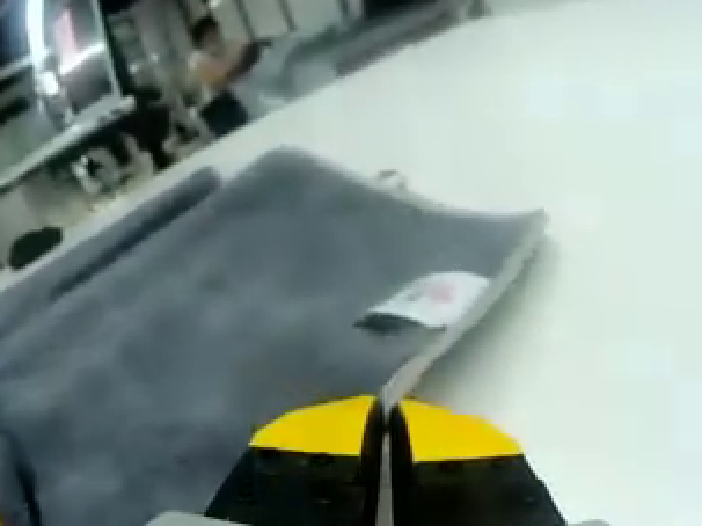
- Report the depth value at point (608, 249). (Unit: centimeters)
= 19
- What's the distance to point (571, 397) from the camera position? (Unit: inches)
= 5
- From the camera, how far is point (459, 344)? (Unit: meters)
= 0.18
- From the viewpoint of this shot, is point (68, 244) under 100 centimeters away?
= yes
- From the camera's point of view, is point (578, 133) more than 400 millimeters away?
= no
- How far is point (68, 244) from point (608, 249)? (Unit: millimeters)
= 635
